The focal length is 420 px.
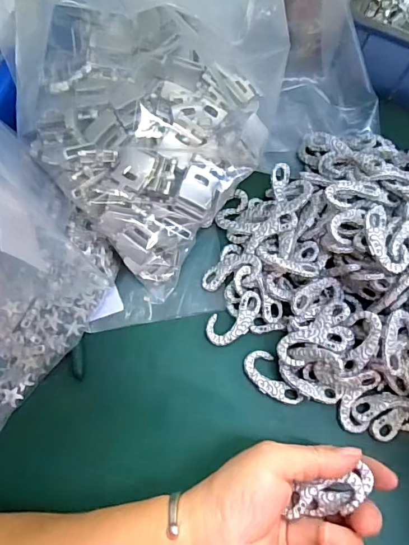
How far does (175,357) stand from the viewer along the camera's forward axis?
0.328m

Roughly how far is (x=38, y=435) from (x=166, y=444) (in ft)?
0.306

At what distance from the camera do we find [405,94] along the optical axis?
0.413 meters

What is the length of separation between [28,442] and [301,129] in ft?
1.146

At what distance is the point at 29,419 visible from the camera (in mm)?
306

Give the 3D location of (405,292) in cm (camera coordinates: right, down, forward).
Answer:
(14.9, 1.5, 31.5)

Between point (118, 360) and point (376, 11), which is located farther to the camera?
point (376, 11)

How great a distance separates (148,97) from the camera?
316 millimetres

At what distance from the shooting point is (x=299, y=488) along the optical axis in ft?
0.850

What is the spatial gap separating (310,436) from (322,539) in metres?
0.091

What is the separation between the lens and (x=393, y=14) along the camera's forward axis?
0.441m

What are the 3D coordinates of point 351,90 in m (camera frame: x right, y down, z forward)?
(0.137, -0.170, 0.396)

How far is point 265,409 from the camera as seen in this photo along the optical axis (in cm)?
31.6

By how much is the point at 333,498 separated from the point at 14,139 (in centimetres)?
31.4

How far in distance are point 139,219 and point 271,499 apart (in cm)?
20.0

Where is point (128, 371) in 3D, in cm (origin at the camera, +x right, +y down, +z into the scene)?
(-5.8, 7.6, 32.1)

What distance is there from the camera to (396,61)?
39.2 cm

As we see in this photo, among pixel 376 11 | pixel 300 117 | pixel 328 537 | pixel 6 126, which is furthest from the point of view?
pixel 376 11

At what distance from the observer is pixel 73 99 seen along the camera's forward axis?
0.312 metres

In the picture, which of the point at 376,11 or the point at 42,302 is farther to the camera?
the point at 376,11

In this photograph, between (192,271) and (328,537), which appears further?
(192,271)

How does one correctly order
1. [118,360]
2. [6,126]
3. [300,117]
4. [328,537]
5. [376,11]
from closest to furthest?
[328,537], [6,126], [118,360], [300,117], [376,11]

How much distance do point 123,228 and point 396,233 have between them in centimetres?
20.4
